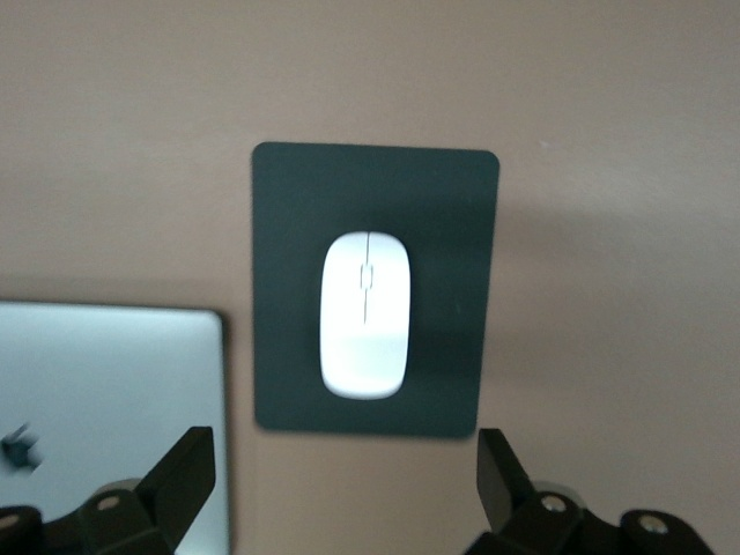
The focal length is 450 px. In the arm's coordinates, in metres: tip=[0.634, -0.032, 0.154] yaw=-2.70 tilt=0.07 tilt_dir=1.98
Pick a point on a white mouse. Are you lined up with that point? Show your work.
White mouse: pixel (365, 313)
Spot straight below the gripper: (358, 344)
Offset right in the picture ≈ 0.004 m
Offset up in the picture ≈ 0.021 m
Picture right, in the arm's axes = (cos(yaw), sin(yaw)) = (cos(-2.70), sin(-2.70)) = (-0.904, -0.427)
Picture up, in the arm's axes = (-sin(yaw), cos(yaw)) = (0.427, -0.904)
Move = offset right × picture right + offset up × picture up = 0.004 × (-0.904, -0.427) + 0.021 × (0.427, -0.904) = (0.005, -0.021) m
Target = tip + move = (0.634, -0.032) + (0.005, -0.021) = (0.639, -0.053) m
Length of the move = √(0.005² + (-0.021)²) = 0.022 m
Lined up (within 0.02 m)? 0.022 ≥ 0.02, so no
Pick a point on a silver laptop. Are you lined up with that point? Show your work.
Silver laptop: pixel (105, 371)
Spot straight below the gripper: (358, 344)
Offset right in the picture ≈ -0.179 m
Offset up in the picture ≈ -0.020 m
Picture right, in the arm's axes = (cos(yaw), sin(yaw)) = (cos(-2.70), sin(-2.70)) = (-0.904, -0.427)
Picture up, in the arm's axes = (-sin(yaw), cos(yaw)) = (0.427, -0.904)
Move = offset right × picture right + offset up × picture up = -0.179 × (-0.904, -0.427) + (-0.020) × (0.427, -0.904) = (0.153, 0.095) m
Target = tip + move = (0.634, -0.032) + (0.153, 0.095) = (0.787, 0.063) m
Length of the move = √(0.153² + 0.095²) = 0.180 m
Lined up (within 0.02 m)? 0.180 ≥ 0.02, so no
